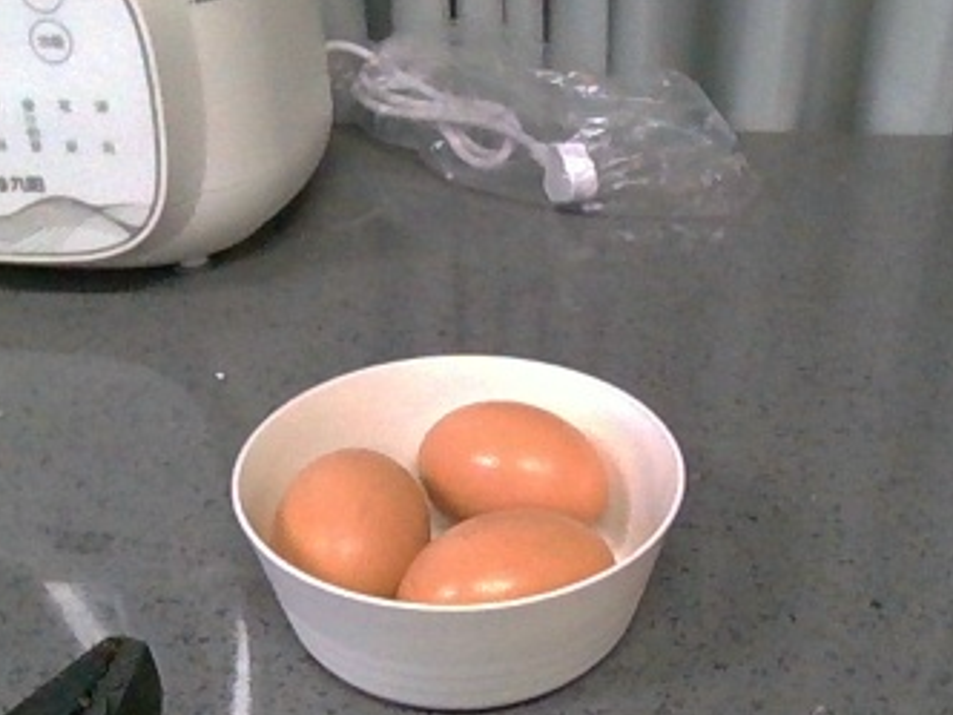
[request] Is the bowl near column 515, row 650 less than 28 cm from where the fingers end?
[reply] yes
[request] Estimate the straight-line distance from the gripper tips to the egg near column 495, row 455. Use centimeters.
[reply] Estimated at 22.3 cm.
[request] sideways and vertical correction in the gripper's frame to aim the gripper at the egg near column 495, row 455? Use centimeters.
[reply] The alignment correction needed for the egg near column 495, row 455 in the gripper's own frame is 1.2 cm to the left and 10.2 cm down.
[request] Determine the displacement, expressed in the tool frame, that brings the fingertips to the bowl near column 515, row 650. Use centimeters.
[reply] Shift 0.7 cm to the left, 11.2 cm down and 12.8 cm forward.
